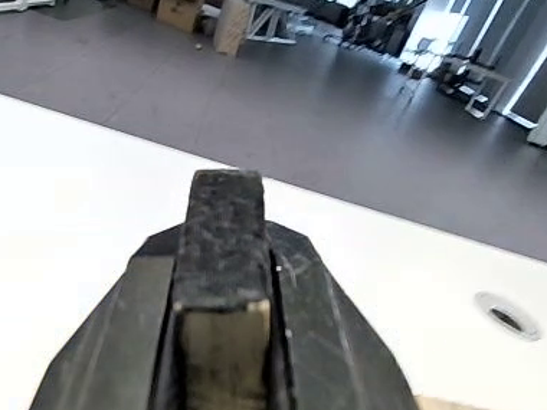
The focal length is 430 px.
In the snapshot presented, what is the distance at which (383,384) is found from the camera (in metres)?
0.059

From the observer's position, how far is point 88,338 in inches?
2.35

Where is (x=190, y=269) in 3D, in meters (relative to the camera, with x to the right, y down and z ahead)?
(-0.013, 0.010, 0.067)

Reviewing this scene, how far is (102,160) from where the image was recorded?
38.8 cm

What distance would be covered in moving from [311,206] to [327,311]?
392mm

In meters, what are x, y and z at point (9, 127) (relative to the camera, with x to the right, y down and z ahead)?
(-0.239, -0.070, 0.379)

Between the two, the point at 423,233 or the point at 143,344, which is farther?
the point at 423,233

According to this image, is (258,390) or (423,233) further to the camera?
(423,233)

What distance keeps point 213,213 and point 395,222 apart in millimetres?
446

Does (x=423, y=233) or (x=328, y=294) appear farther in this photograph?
(x=423, y=233)

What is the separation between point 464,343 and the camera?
0.349m

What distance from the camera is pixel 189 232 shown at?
7.4 cm

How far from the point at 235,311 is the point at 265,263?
10mm

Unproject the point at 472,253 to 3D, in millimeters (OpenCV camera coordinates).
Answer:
(218, 54, 499)

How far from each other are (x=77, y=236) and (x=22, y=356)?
0.102 m

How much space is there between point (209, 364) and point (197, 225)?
0.023m

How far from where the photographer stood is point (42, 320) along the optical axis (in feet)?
0.740

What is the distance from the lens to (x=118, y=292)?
6.7 cm

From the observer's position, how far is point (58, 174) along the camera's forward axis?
1.132 ft

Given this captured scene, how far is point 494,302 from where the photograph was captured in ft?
1.384
